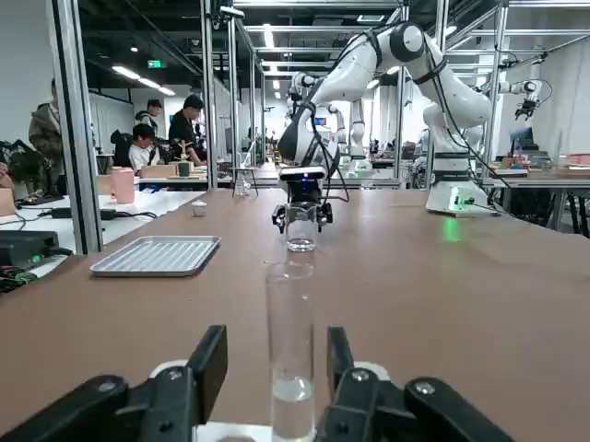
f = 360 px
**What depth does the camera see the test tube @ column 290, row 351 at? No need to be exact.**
5 inches

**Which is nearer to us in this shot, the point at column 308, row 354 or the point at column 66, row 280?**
the point at column 308, row 354

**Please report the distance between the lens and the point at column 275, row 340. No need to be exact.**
5 inches

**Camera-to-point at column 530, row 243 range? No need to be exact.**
33 inches

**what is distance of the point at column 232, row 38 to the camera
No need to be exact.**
89 inches

